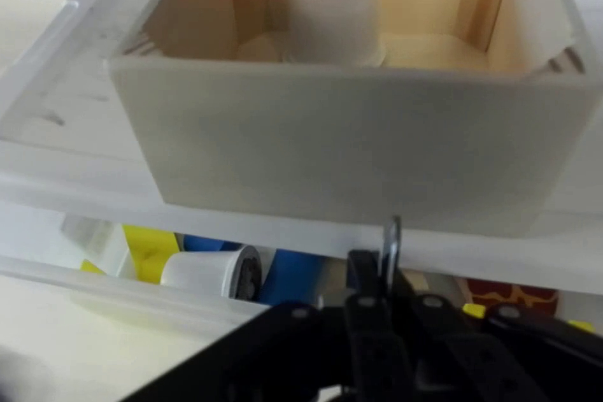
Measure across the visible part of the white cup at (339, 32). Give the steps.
Real size ≈ 4.4 cm
Opposite edges: (289, 32), (378, 32)
Size in pixels = 378 - 289 = 89 px
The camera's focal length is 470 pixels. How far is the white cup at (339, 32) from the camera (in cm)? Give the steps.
Depth = focal length · real size / size in pixels = 470 · 4.4 / 89 = 23.2 cm
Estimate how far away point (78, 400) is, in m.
0.269
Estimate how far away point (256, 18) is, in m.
0.246
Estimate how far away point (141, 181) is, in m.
0.191
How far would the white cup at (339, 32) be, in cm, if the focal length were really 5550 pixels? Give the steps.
Depth = focal length · real size / size in pixels = 5550 · 4.4 / 89 = 274.4 cm
